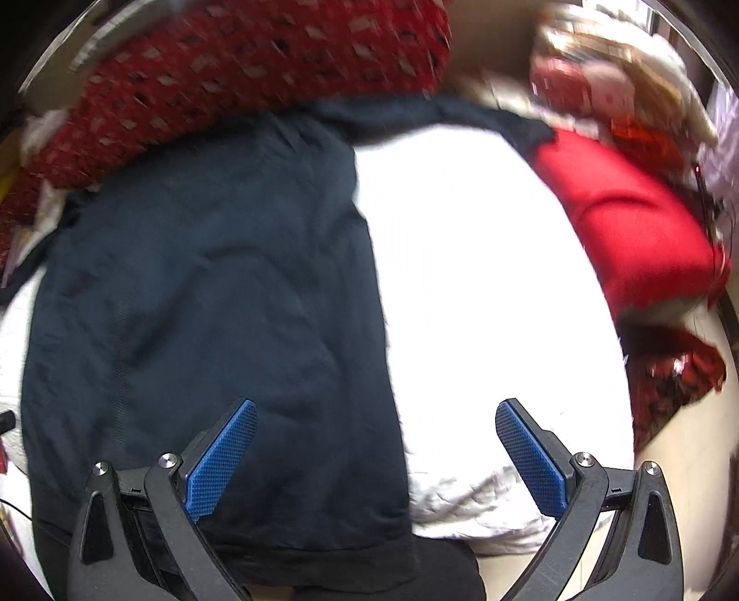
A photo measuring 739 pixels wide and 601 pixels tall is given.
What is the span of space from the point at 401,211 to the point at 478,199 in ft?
0.272

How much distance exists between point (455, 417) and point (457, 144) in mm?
316

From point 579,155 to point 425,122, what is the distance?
0.992 ft

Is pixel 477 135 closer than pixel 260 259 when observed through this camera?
No

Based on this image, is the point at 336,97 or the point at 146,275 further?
the point at 336,97

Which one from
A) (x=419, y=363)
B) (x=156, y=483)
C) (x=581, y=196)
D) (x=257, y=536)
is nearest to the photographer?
(x=156, y=483)

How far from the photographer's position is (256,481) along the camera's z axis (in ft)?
0.421

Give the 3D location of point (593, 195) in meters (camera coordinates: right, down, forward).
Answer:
(0.328, -0.180, 0.306)

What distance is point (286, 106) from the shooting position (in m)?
0.325

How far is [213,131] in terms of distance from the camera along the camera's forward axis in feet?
1.074

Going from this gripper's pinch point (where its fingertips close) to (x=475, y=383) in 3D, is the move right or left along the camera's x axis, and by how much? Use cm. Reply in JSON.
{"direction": "right", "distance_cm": 6.5}

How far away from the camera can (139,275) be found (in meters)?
0.184

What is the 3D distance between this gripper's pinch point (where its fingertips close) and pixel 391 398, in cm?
2.4

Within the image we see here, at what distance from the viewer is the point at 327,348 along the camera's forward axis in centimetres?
16.4

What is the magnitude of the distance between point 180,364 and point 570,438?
269mm

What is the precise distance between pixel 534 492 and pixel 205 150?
46.2cm

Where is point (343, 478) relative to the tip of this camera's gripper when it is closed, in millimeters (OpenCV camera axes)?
(-17, 48, 1)

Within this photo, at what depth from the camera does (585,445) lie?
144 millimetres

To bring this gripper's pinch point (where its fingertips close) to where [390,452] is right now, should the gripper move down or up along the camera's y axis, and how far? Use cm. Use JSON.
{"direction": "down", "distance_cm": 3.4}

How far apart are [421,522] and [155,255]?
0.290m

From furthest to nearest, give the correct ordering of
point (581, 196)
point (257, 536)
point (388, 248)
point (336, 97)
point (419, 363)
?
point (336, 97) > point (581, 196) > point (388, 248) > point (419, 363) > point (257, 536)

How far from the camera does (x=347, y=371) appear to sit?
0.156 meters

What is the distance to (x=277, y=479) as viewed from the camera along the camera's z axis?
0.425ft

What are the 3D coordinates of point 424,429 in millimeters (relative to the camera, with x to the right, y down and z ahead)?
(30, 68, 161)

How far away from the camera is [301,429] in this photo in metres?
0.141

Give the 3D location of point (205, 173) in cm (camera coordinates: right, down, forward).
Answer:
(-19.3, -16.3, 25.6)

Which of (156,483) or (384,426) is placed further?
(384,426)
